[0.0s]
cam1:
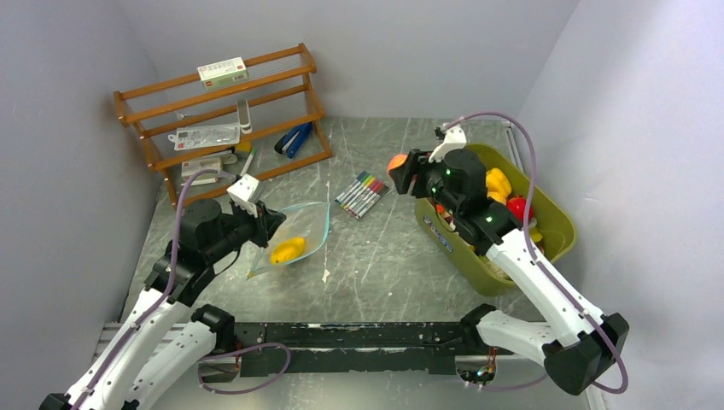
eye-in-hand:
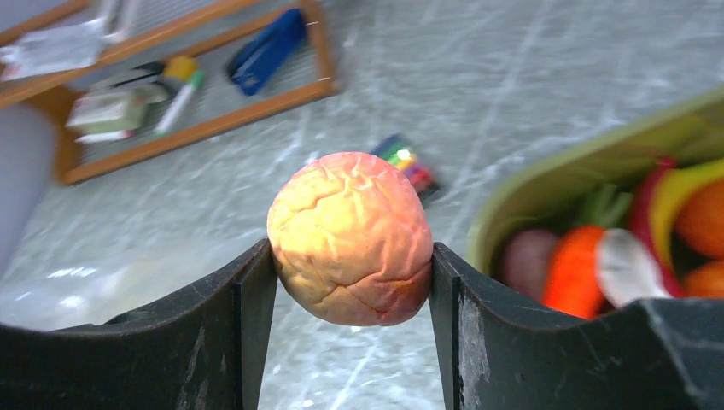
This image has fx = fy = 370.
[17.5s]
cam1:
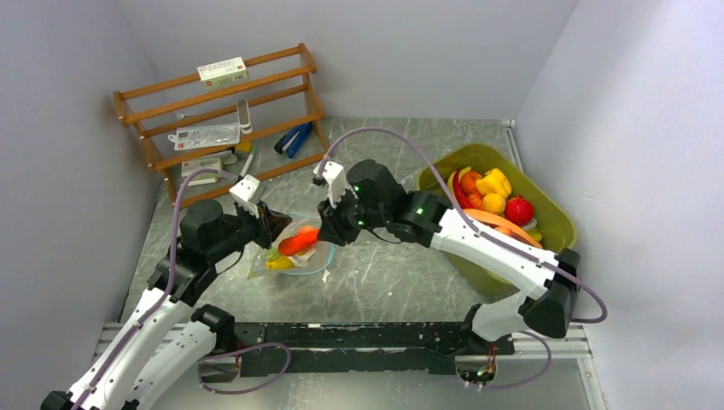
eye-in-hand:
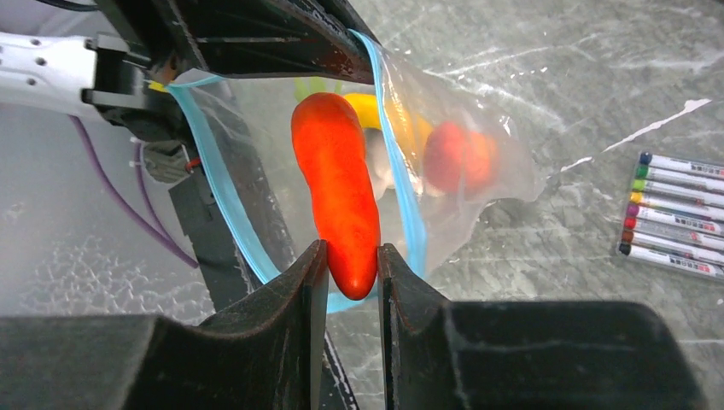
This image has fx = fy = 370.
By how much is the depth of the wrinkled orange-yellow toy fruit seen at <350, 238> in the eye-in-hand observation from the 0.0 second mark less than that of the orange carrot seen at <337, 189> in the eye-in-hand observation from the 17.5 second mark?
0.033 meters
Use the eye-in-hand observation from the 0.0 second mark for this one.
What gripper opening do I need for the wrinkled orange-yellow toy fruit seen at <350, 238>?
0.055 meters
